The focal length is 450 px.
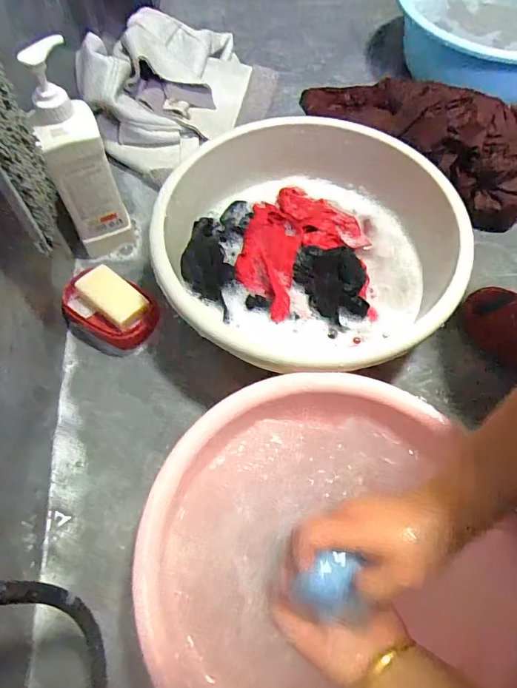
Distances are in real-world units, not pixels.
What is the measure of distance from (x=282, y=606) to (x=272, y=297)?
36.8 centimetres

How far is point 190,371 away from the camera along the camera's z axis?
24.76 inches

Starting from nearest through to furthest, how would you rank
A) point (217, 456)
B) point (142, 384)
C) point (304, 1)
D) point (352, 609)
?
1. point (352, 609)
2. point (217, 456)
3. point (142, 384)
4. point (304, 1)

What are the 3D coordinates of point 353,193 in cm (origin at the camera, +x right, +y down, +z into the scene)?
(15.0, -23.7, 70.7)

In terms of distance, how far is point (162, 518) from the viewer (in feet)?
1.423

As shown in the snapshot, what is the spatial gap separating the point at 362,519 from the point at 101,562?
0.339 meters

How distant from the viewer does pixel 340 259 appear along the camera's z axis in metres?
0.611

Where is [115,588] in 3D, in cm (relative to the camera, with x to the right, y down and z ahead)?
(-16.2, 27.7, 50.9)

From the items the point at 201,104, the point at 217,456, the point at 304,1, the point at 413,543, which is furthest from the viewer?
the point at 304,1

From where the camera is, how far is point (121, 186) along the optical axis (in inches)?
30.97

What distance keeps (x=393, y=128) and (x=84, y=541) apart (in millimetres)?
732

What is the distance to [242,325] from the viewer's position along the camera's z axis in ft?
1.971

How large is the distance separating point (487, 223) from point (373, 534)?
1.956 feet

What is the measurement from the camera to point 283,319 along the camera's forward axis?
59.8 cm

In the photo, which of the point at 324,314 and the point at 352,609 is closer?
the point at 352,609

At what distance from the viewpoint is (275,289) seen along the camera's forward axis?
2.011 ft

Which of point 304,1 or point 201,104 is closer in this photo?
point 201,104

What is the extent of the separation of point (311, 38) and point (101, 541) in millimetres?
1049

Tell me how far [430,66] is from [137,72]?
1.666 ft

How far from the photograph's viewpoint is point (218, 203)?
68.9 centimetres

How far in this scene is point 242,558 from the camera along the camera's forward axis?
0.409m

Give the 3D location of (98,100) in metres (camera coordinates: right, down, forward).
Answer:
(-0.266, -0.405, 0.748)

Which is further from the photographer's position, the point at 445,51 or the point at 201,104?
the point at 201,104
